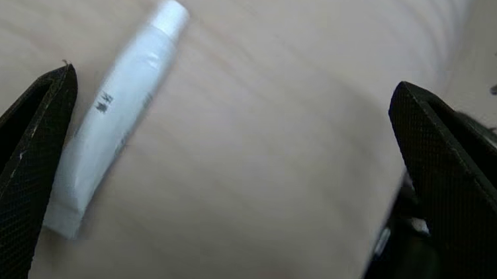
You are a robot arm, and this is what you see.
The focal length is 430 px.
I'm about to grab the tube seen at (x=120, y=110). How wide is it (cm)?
Around 1.4 centimeters, I'd say.
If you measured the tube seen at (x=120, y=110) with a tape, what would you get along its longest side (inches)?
Approximately 3.0 inches.
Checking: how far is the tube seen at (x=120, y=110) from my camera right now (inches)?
Its depth is about 4.8 inches.
